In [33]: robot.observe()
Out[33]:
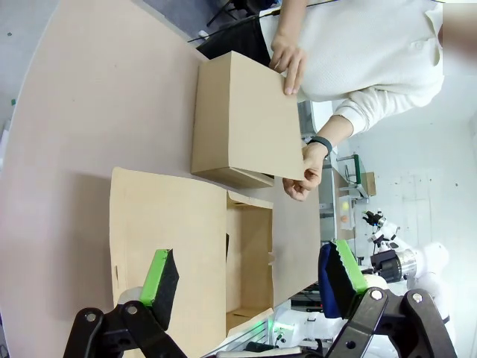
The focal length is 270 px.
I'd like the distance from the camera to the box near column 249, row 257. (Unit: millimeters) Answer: ~597 mm
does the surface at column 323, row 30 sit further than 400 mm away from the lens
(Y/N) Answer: Y
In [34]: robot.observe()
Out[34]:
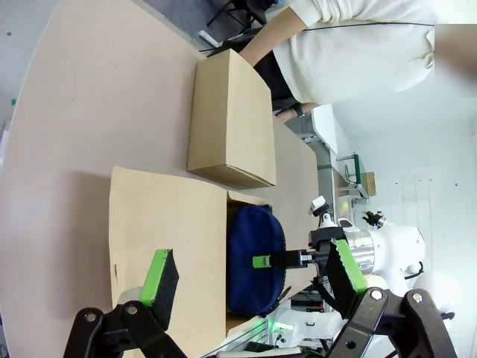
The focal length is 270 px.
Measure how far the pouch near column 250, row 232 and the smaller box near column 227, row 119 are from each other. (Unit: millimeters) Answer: ~218 mm
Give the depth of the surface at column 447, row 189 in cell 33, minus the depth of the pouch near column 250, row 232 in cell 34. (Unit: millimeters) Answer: 2137 mm
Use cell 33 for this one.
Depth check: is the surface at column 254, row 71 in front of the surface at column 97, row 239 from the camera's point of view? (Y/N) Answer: N
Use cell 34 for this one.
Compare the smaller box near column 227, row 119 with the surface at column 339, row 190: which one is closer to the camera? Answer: The smaller box near column 227, row 119
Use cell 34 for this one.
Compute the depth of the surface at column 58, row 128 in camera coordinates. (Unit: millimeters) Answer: ~282 mm
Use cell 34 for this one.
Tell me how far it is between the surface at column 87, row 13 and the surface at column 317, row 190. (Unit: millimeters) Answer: ~1102 mm
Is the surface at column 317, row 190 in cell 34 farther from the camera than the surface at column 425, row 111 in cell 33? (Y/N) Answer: N
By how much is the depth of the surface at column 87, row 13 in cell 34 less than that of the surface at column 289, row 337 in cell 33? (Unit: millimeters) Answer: 644 mm
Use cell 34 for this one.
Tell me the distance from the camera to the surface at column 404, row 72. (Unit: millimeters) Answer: ~684 mm
